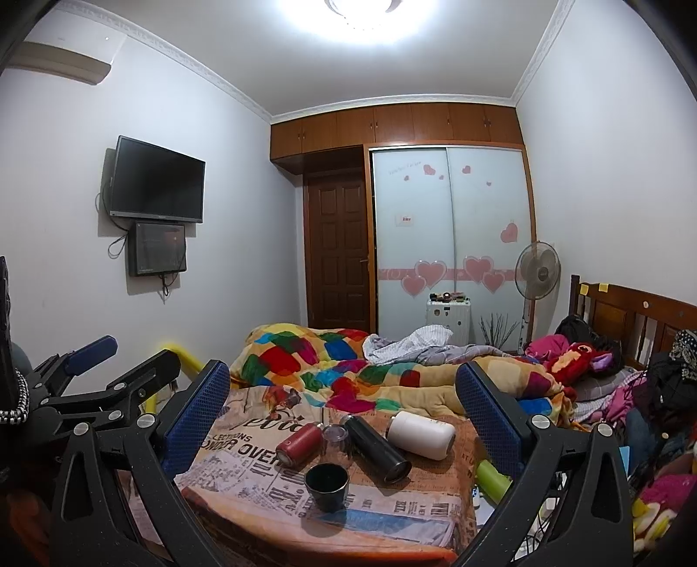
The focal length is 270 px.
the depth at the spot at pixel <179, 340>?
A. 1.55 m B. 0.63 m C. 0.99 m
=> A.
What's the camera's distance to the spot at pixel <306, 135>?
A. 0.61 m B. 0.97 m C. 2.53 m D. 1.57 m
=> C.
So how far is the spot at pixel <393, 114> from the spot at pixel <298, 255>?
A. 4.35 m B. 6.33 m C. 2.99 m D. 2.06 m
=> D.
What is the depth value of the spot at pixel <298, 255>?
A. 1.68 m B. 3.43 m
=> B.
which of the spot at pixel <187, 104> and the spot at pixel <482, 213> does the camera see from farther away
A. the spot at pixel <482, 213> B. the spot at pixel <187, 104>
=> A.
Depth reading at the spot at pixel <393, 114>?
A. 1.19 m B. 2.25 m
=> B.
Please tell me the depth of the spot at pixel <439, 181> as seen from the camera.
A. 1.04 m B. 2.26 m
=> B.
